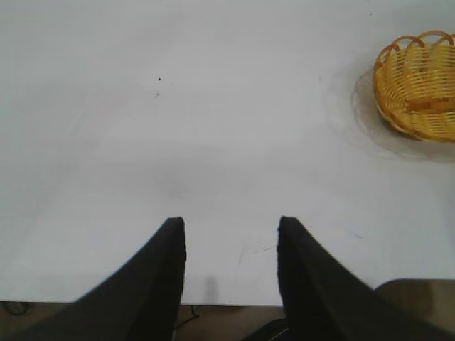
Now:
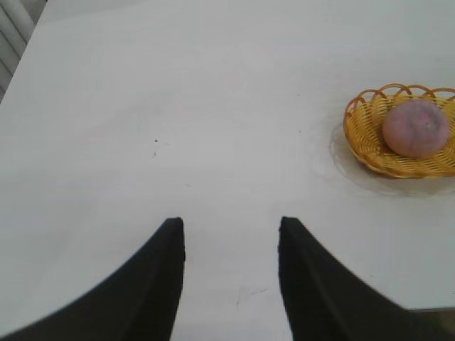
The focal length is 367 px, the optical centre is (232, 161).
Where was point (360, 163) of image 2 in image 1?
[383, 120]
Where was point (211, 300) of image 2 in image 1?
[212, 256]
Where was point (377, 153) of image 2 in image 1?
[404, 110]
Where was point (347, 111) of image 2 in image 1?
[378, 60]
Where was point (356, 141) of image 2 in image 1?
[383, 95]
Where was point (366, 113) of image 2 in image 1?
[398, 63]
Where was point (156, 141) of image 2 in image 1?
[159, 79]
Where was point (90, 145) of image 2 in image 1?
[88, 80]
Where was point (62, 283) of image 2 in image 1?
[60, 229]
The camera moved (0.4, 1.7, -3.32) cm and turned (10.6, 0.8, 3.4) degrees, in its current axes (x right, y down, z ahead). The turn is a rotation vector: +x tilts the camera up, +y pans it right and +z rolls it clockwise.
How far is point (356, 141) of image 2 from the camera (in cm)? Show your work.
Match in image 1: (383, 95)
Lens distortion: small
Corrected for the turn = (383, 95) rotated by (-10.6, -0.8, -3.4) degrees = (372, 155)
Shift in x = 372 - 356 = 16 px
Pixels from centre = 372 - 232 = 140 px
Depth = (focal length × move right - pixels from centre × move ahead) / shift = (367 × 0.4 - 140 × (-3.32)) / 16 = (146.8 - (-464.8)) / 16 = 611.6 / 16 = 38.2 cm
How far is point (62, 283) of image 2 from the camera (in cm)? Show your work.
Match in image 1: (60, 229)
Lens distortion: small
Corrected for the turn = (60, 229) rotated by (-10.6, -0.8, -3.4) degrees = (50, 315)
Shift in y = 315 - 283 = 32 px
Pixels from centre = 315 - 161 = 154 px
Depth = (focal length × move down - pixels from centre × move ahead) / shift = (367 × 1.7 - 154 × (-3.32)) / 32 = (623.9 - (-511.28)) / 32 = 1135.18 / 32 = 35.5 cm
